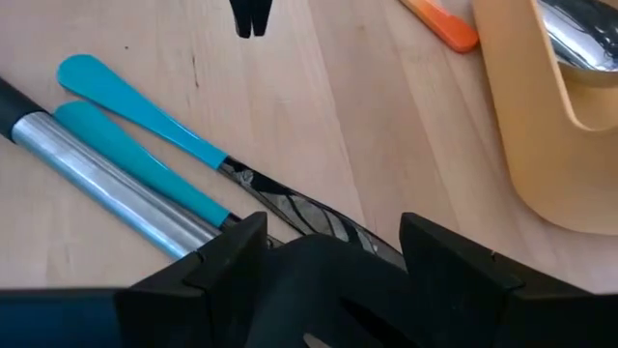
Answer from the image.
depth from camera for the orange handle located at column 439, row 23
20.3 centimeters.
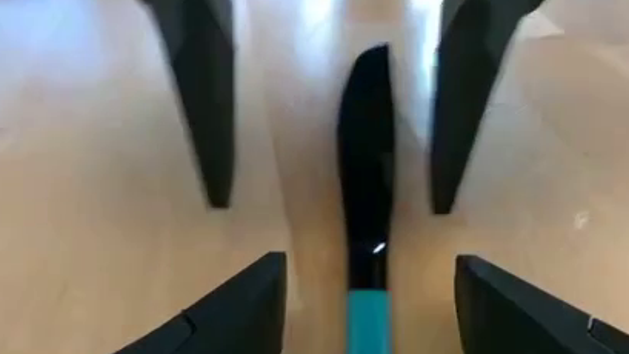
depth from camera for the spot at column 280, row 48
21.4 centimeters.
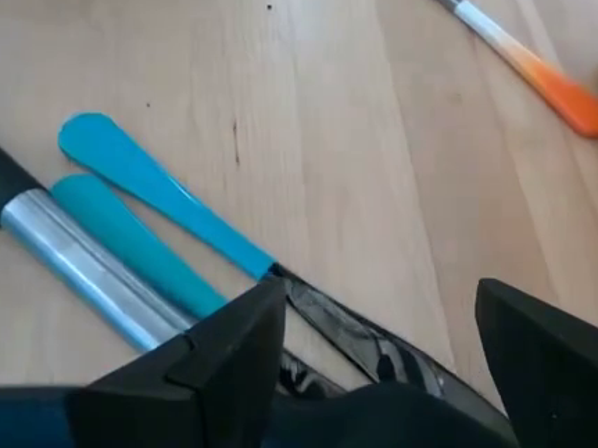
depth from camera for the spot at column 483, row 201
18.3 centimeters.
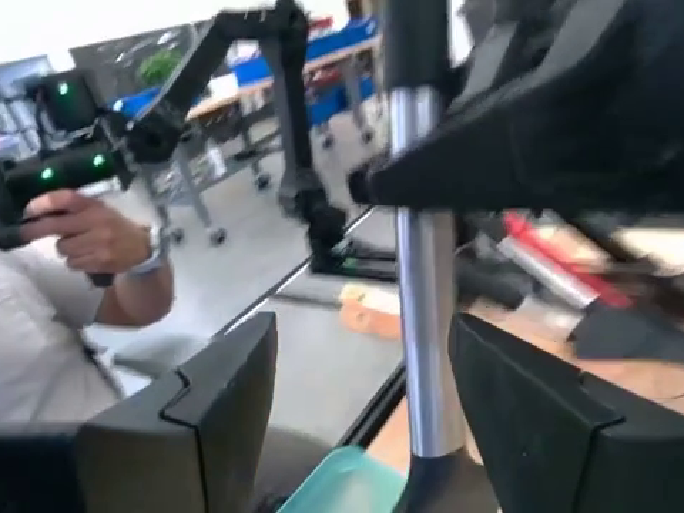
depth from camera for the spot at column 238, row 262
309.5 centimeters.
